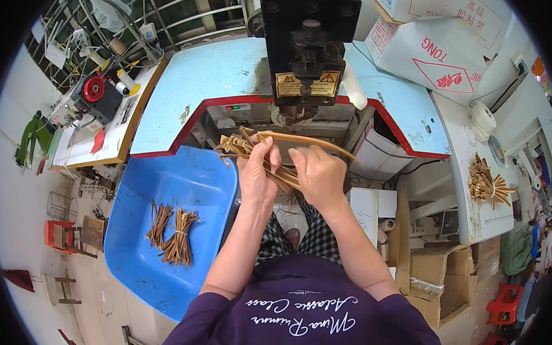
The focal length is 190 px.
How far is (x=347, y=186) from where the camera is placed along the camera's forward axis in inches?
40.64

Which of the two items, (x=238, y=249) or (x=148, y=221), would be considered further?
(x=148, y=221)

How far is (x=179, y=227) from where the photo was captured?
626 mm

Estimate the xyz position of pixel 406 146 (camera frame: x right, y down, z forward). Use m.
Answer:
(0.351, -0.075, 0.418)

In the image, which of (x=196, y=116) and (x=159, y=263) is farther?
(x=159, y=263)

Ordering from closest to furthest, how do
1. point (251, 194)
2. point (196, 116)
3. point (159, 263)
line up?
1. point (251, 194)
2. point (196, 116)
3. point (159, 263)

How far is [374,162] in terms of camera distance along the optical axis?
85.4 cm

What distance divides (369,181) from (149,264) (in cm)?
123.9

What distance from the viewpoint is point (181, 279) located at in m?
0.584

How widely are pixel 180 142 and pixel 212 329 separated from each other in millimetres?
460

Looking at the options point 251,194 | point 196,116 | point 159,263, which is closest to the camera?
point 251,194

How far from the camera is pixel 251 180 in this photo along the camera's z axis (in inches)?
11.05

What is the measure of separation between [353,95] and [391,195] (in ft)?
2.741

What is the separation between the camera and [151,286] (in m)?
0.488

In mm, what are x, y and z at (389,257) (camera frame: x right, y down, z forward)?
(576, 422, 755)

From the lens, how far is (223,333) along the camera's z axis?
0.165m

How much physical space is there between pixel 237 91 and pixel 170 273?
71.5 centimetres

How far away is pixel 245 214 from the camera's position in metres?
0.297

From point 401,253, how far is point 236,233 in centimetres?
77.8

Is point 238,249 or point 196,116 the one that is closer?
point 238,249

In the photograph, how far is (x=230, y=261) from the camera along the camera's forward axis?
0.301m

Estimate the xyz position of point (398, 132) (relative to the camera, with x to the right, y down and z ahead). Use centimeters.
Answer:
(33.6, -11.5, 43.1)

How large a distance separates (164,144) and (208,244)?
0.399 m
